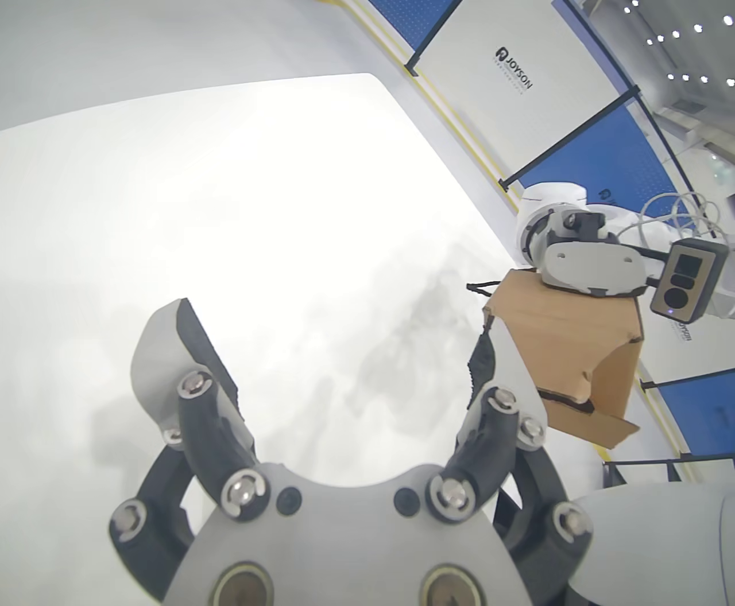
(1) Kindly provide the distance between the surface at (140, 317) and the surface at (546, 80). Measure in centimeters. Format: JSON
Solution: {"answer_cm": 314.4}
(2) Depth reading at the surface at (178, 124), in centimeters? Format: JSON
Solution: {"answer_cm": 25.1}
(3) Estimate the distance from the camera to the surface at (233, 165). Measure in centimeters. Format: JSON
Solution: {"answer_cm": 27.4}
